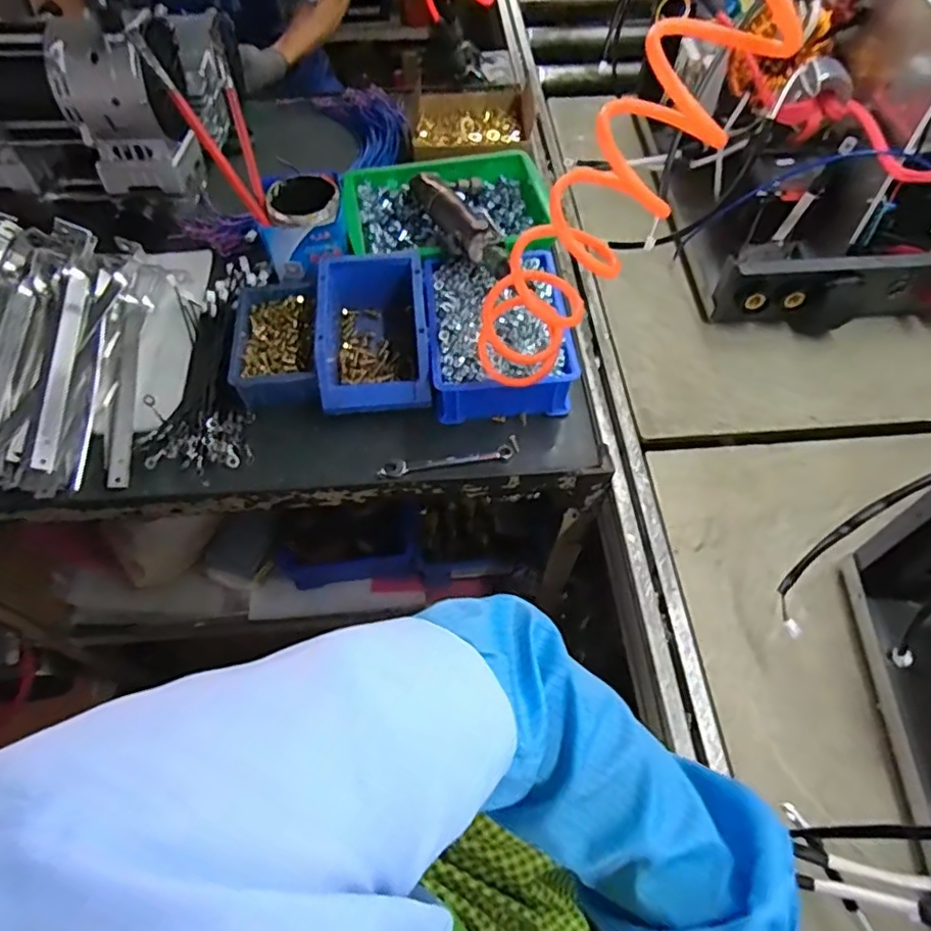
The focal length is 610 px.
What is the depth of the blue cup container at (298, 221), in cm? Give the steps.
Opposite edges: (302, 175), (302, 280)
Real size across the view ≈ 12.6 cm
Size in the image = 280 − 175 = 105 px
Distance from the camera = focal length × real size / size in the image = 610 × 12.6 / 105 = 73.2 cm
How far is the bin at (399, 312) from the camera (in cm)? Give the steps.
Opposite edges: (370, 255), (370, 413)
Real size across the view ≈ 17.3 cm
Size in the image = 413 − 255 = 158 px
Distance from the camera = focal length × real size / size in the image = 610 × 17.3 / 158 = 66.8 cm
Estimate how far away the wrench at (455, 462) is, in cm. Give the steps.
Opposite edges: (376, 472), (516, 451)
Real size across the view ≈ 14.4 cm
Size in the image = √((516 − 376)² + (472 − 451)²) = 142 px
Distance from the camera = focal length × real size / size in the image = 610 × 14.4 / 142 = 61.9 cm
